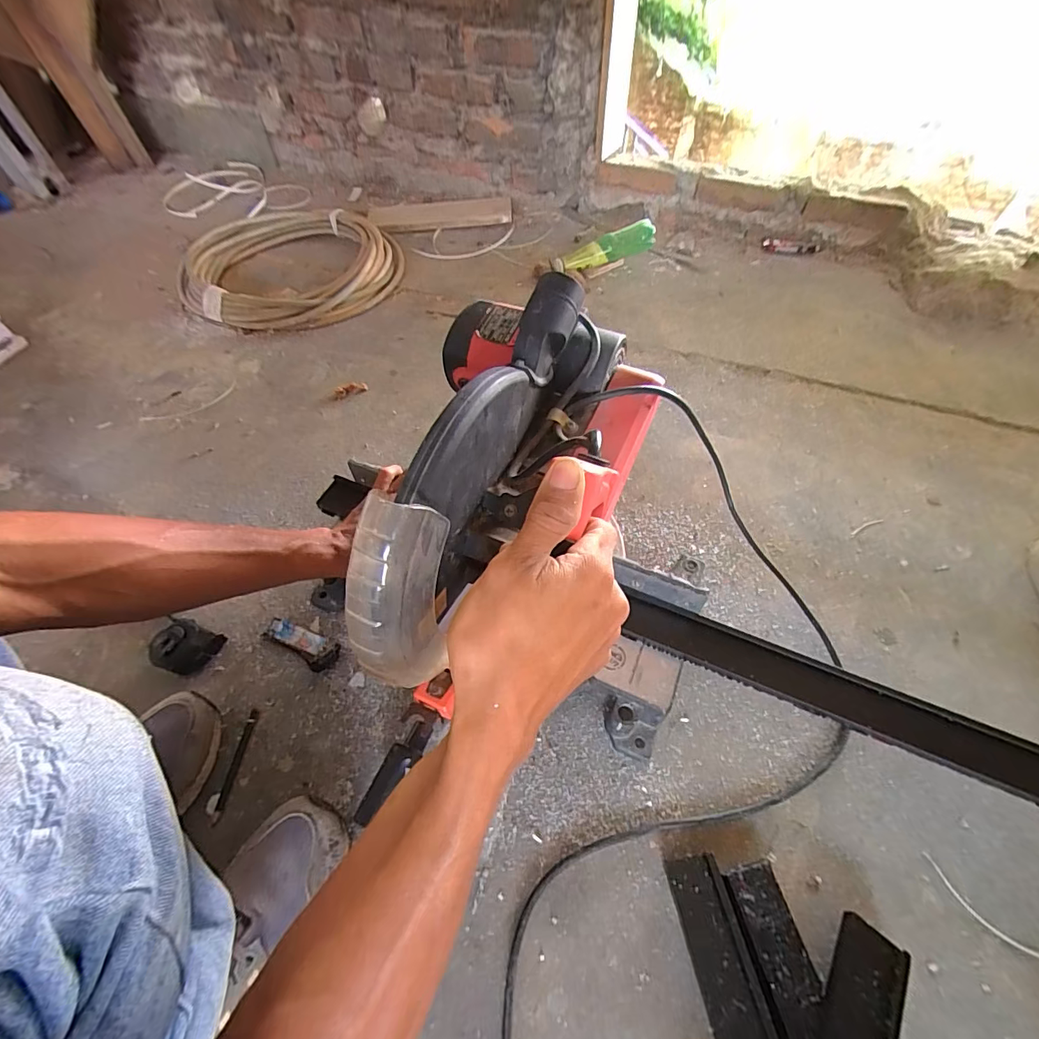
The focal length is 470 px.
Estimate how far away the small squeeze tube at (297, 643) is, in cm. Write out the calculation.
Edge pixels: (267, 628), (336, 661)
Physical size ≈ 9.5 cm
Apparent size = √((336 − 267)² + (661 − 628)²) = 76 px
Distance from the camera = focal length × physical size / apparent size = 470 × 9.5 / 76 = 58.8 cm
